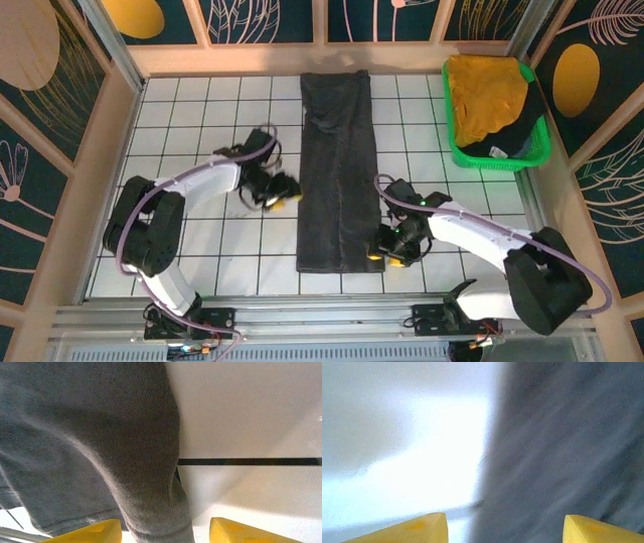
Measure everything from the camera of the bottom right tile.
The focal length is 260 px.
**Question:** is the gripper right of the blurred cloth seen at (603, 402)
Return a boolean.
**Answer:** false

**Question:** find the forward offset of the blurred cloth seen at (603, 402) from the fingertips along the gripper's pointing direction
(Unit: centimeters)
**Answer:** approximately 8 cm

